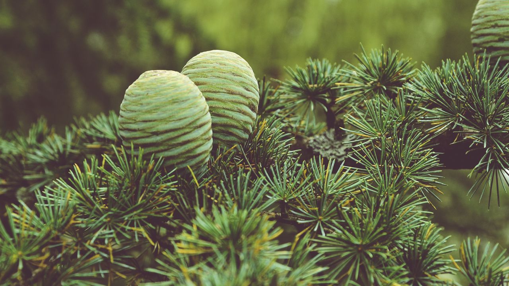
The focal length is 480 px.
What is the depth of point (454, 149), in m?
0.372
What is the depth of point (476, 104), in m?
0.349
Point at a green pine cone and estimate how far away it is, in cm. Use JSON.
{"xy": [166, 119], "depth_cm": 31.3}
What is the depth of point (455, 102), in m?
0.364
